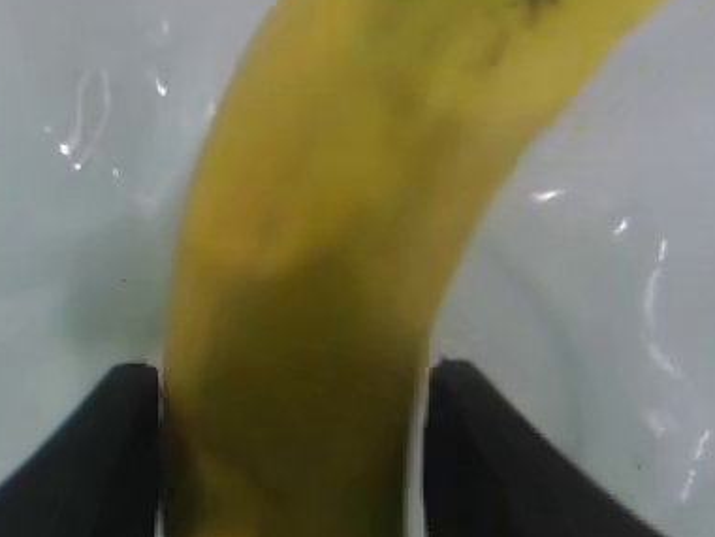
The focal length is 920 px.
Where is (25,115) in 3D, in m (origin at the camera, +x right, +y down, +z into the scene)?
(-0.052, -0.024, 0.140)

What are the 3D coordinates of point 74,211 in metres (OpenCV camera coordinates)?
(-0.045, -0.009, 0.145)

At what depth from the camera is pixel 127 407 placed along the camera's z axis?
0.10m

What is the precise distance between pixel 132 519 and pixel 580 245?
10.2 cm

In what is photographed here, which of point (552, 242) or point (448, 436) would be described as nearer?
point (448, 436)

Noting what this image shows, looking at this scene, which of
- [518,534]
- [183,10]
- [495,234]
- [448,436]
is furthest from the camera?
[495,234]

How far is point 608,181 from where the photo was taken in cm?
17.4

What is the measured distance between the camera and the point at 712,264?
182 mm

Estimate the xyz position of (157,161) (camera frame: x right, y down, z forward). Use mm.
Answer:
(-33, -17, 148)

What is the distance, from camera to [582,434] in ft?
0.59

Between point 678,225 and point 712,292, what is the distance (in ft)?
0.05

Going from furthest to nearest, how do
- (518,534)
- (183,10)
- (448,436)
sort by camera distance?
(183,10) > (448,436) > (518,534)

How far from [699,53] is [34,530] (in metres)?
0.15

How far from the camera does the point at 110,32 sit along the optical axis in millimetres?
142

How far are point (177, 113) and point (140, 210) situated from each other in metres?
0.02

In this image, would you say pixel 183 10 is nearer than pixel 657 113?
Yes

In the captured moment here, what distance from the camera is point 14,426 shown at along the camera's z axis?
14.6cm

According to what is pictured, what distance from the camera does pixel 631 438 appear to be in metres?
0.18

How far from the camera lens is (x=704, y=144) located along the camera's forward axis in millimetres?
179

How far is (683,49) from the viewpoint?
6.88 inches

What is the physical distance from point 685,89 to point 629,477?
73mm

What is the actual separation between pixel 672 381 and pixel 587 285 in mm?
26

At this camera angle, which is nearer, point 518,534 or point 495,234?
point 518,534
